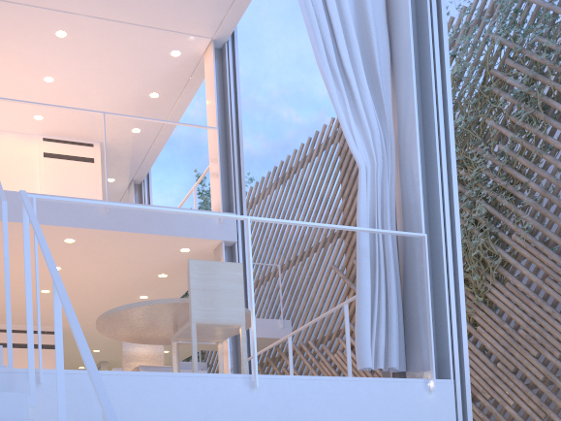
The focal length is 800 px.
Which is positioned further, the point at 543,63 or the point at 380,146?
the point at 543,63

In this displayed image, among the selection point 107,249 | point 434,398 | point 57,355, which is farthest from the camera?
point 107,249

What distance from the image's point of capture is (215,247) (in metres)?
4.82

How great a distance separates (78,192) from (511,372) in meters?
3.18

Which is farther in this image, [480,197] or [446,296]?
[480,197]

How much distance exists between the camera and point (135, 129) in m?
6.01

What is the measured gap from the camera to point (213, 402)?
2387 mm

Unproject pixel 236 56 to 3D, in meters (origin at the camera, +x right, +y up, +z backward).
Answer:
(-0.27, 0.83, -5.21)

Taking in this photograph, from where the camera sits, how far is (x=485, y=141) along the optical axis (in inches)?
216

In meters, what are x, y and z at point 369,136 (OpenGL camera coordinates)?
(0.31, 0.23, -3.12)

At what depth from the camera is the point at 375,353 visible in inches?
112

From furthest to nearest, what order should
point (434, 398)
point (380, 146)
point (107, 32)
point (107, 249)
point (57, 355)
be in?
point (107, 32)
point (107, 249)
point (380, 146)
point (434, 398)
point (57, 355)

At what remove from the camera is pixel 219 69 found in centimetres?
522

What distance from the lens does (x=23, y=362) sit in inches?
232

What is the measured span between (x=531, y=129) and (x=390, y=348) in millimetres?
2558

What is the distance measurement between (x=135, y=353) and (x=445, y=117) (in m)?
1.52

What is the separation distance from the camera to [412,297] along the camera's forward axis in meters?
2.93

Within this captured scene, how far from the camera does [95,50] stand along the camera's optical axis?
5164mm

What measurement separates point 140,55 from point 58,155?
1.12 metres

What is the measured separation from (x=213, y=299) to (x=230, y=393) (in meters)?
0.37

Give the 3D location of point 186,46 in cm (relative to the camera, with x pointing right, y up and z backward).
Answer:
(-56, 89, -521)

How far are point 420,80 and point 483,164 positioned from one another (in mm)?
2279

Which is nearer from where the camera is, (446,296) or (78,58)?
(446,296)
